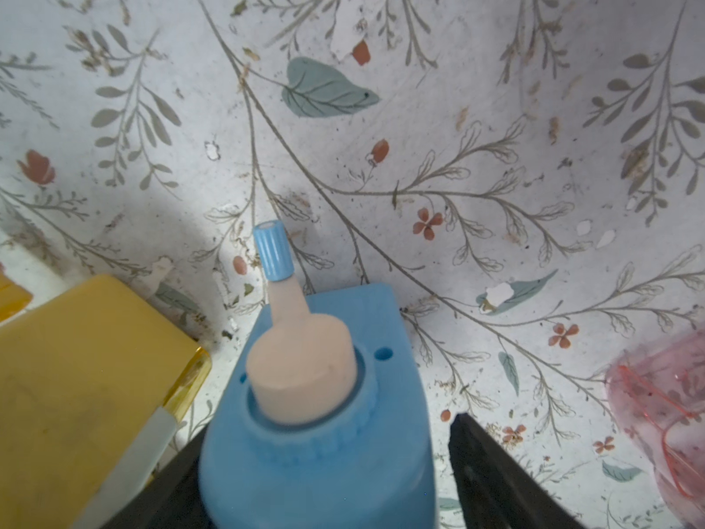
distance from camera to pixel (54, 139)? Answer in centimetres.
10.5
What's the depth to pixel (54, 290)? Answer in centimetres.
12.7
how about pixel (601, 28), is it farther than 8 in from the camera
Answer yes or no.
No
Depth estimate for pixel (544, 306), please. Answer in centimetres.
13.4
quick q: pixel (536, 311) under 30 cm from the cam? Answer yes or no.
Yes
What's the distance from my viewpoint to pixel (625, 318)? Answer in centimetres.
13.8
